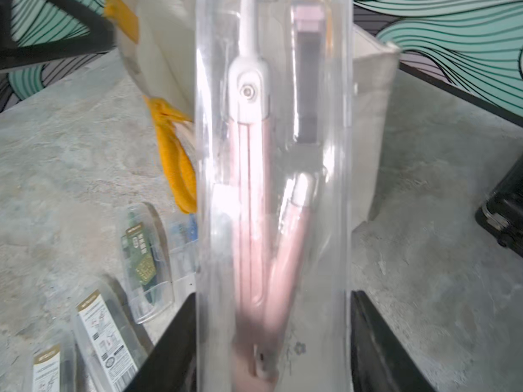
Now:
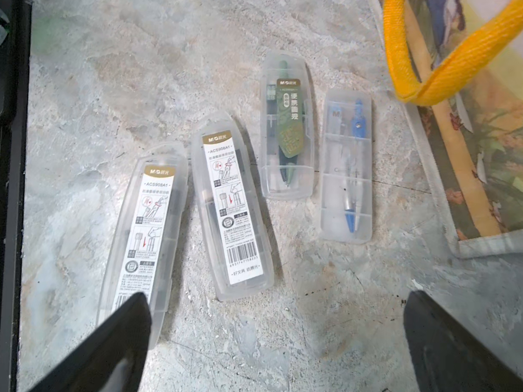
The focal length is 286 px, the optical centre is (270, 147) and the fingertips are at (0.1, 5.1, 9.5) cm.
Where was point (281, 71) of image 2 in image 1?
[130, 221]
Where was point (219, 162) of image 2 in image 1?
[94, 319]
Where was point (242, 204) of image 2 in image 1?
[118, 340]
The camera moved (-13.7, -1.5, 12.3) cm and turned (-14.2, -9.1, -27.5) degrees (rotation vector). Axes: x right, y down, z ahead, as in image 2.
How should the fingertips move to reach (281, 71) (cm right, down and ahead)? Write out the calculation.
Same point in image 1: (130, 221)
Lens distortion: small
Corrected for the turn = (130, 221) rotated by (14.2, 9.1, 27.5) degrees = (181, 92)
Shift in x = 181 - 281 = -100 px
Pixels from centre = 181 - 270 = -89 px
Depth = (focal length · move right - pixels from centre · move ahead) / shift = (286 · (-13.7) - (-89) · 12.3) / (-100) = (-3918.2 - (-1094.7)) / (-100) = -2823.5 / (-100) = 28.2 cm
Right of the camera ≈ 1.0 cm
Down from the camera ≈ -7.0 cm
Offset = (right, down, depth) - fingertips = (1.0, -7.0, 28.2) - (0.1, 5.1, 9.5) = (0.9, -12.1, 18.7) cm
Between the fingers? no
